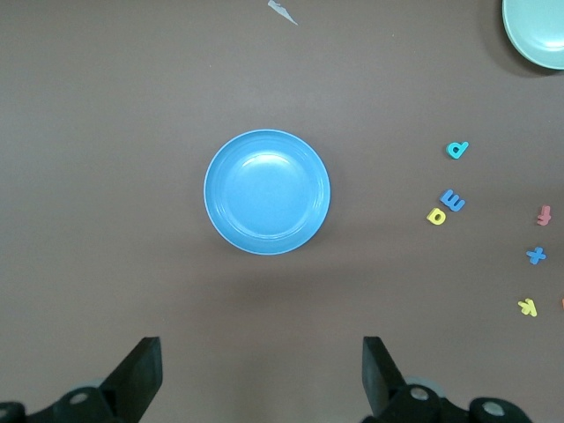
Horizontal move in the image needed to bring the round mid-blue plate seen at (267, 189) to the blue plate seen at (533, 22): right.
Vertical direction in the photo, the blue plate seen at (533, 22) to the round mid-blue plate seen at (267, 189): down.
